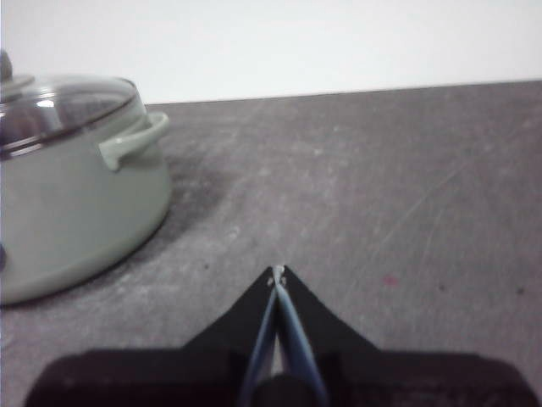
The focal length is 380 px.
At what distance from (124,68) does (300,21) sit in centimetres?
39.1

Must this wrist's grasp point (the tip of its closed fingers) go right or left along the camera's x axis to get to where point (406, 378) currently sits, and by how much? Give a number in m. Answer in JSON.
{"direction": "right", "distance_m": 0.018}

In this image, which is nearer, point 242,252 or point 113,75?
point 242,252

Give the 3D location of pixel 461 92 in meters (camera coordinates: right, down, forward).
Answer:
(0.312, -0.186, 0.655)

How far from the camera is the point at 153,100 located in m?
0.848

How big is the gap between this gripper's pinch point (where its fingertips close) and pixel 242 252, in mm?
227

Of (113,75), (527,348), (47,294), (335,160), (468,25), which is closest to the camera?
(527,348)

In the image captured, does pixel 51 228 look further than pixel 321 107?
No

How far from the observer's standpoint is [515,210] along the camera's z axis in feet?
1.168

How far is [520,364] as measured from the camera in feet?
0.752

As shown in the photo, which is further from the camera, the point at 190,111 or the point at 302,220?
the point at 190,111

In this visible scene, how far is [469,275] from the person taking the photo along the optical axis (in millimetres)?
295

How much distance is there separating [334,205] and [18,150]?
0.280 metres

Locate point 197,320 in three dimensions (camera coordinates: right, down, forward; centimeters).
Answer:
(-6.1, 9.1, 29.2)

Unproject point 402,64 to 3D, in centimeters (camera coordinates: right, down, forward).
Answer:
(22.8, -25.3, 70.1)

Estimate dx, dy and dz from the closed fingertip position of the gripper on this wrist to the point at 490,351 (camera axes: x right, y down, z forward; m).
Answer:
(0.133, 0.067, 0.105)

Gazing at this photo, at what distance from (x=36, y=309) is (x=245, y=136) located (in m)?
0.379

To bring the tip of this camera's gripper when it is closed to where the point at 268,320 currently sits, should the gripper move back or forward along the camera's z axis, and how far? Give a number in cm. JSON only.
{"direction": "back", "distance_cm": 3.4}

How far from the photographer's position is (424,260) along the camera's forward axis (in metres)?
0.315

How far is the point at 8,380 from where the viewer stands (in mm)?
267

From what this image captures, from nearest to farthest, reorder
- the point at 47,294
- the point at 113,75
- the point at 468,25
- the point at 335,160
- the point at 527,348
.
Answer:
the point at 527,348 → the point at 47,294 → the point at 335,160 → the point at 468,25 → the point at 113,75

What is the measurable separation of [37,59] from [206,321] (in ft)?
2.758

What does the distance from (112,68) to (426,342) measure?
825 millimetres

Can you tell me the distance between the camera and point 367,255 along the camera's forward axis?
32.9cm

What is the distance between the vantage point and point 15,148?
0.266 m

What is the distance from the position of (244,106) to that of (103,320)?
0.531 meters

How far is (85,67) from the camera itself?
2.747 feet
